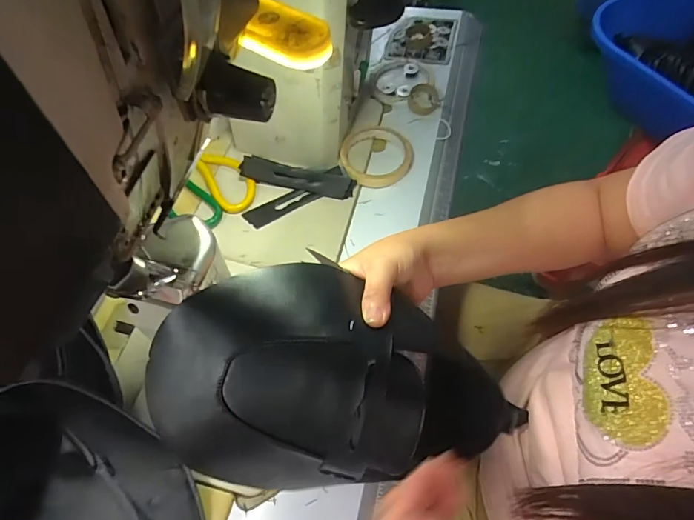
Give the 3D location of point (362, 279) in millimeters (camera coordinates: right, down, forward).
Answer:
(12, 15, 333)

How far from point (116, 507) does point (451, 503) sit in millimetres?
279

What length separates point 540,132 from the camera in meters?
1.495

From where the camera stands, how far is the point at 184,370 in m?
0.271

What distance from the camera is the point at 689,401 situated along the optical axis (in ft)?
0.743

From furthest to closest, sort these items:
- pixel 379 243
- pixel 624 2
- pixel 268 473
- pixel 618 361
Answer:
pixel 624 2 → pixel 379 243 → pixel 268 473 → pixel 618 361

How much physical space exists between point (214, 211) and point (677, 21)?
2.997ft

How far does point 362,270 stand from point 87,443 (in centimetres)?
27.6

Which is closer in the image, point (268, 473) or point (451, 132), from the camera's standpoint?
point (268, 473)

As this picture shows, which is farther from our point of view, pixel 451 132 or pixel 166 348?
pixel 451 132

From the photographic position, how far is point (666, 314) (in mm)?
248

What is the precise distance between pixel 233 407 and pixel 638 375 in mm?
245

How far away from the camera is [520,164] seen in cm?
148.8

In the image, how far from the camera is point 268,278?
292 mm

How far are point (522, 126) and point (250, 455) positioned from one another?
1.636 m

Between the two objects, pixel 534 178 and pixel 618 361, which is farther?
pixel 534 178

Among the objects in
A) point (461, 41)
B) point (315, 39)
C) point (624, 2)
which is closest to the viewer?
point (315, 39)

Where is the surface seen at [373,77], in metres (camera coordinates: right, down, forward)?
(0.039, -0.268, 0.632)

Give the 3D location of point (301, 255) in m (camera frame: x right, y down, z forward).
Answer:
(-0.052, -0.005, 0.490)

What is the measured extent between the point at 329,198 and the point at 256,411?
30.2 centimetres

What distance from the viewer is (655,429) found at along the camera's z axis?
23.4 cm

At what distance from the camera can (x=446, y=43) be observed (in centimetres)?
66.1

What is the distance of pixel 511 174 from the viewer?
1486 mm
